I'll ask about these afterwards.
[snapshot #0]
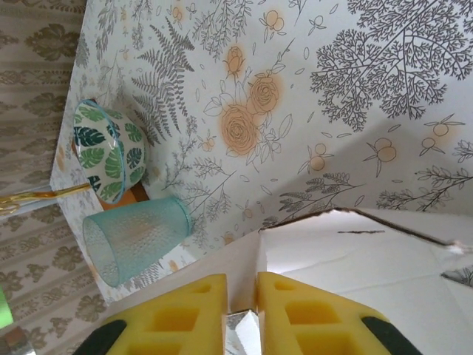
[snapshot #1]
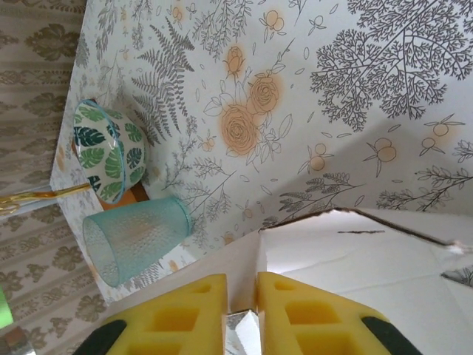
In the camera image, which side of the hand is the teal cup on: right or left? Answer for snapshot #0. left
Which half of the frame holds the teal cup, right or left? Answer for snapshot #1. left
